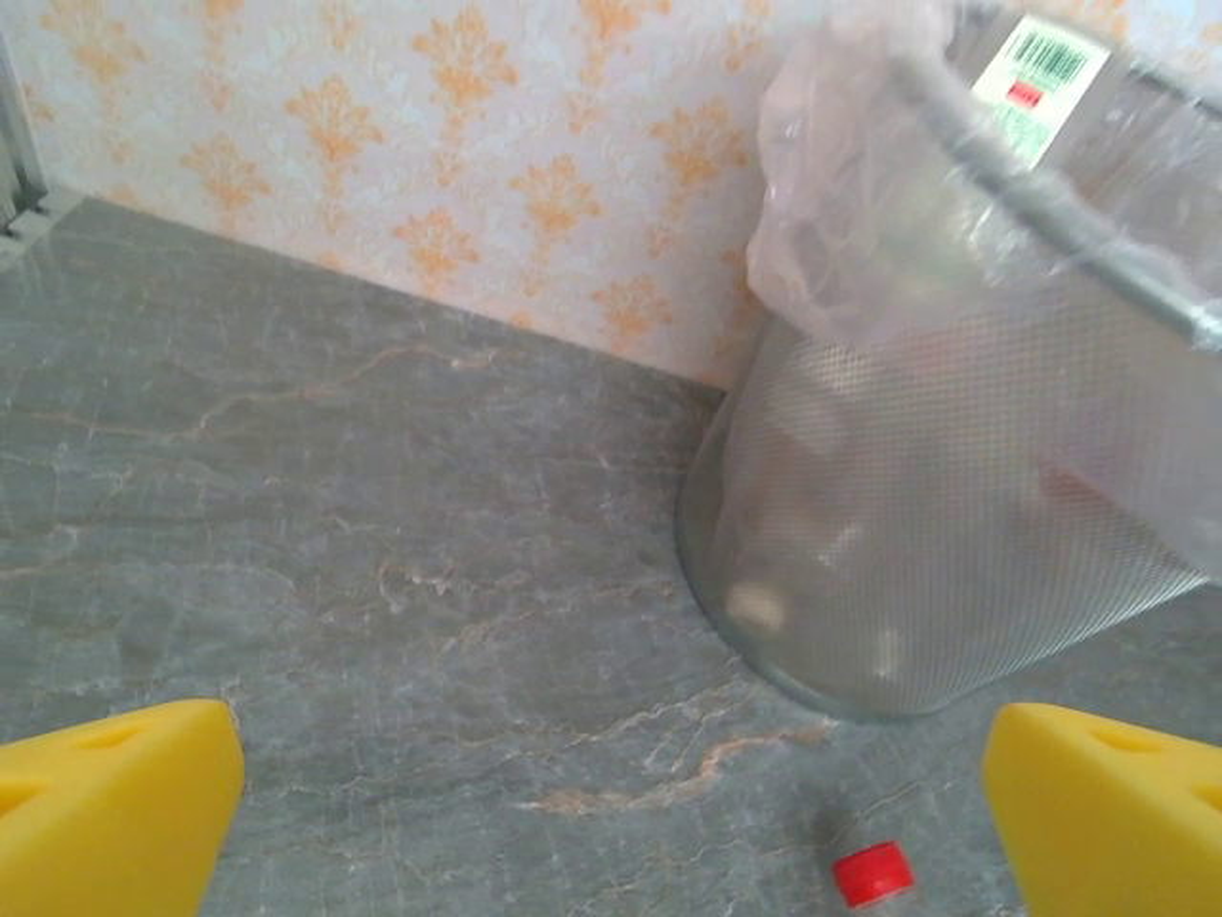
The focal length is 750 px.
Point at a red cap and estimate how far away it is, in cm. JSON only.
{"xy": [875, 874], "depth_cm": 31.8}
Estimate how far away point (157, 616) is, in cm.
34.1
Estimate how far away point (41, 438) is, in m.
0.379
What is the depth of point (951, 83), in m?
0.227
